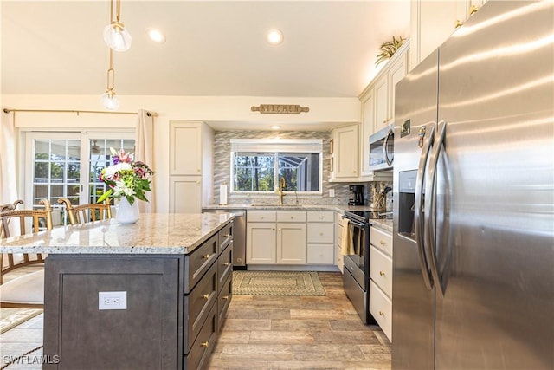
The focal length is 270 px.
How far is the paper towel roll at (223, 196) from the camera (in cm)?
413.7
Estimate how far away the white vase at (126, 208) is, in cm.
187.8
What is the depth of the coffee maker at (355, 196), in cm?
394.7
